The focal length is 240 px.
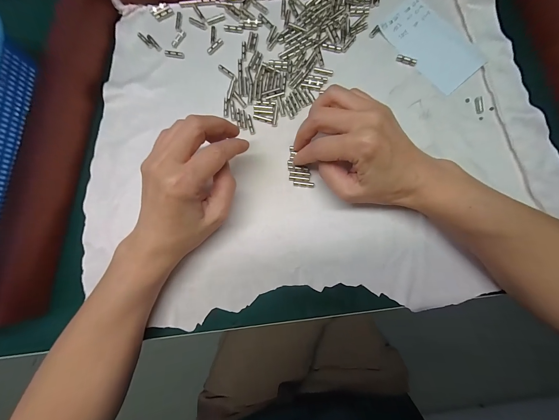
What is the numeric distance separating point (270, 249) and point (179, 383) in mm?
572

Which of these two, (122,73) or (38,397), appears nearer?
(38,397)

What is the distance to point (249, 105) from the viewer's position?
0.243m

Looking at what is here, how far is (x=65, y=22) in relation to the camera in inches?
8.67

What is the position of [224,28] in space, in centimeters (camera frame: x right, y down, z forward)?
(-6.0, -19.6, 25.4)

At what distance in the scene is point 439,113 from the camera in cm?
23.4

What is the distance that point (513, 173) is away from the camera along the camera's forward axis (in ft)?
0.733

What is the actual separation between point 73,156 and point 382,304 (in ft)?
1.111

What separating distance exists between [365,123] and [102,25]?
0.952 ft

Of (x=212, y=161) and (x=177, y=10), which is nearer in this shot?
(x=212, y=161)

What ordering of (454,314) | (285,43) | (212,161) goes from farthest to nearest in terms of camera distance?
1. (454,314)
2. (285,43)
3. (212,161)

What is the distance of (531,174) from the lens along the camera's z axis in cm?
22.2

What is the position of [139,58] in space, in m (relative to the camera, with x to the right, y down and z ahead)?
(-0.152, -0.164, 0.255)

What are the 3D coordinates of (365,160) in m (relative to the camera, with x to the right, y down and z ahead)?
(0.062, -0.036, 0.170)

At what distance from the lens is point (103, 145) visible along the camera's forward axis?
0.805 feet

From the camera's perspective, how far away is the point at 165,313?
22.3 cm

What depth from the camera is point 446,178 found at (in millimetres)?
186

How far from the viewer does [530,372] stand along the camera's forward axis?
37.9 cm

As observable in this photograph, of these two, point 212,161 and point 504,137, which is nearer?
point 212,161

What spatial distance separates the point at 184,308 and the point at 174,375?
501mm

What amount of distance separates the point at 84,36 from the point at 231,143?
8.00 inches

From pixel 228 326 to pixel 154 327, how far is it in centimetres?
6.9

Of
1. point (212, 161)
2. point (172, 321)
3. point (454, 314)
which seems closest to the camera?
point (212, 161)
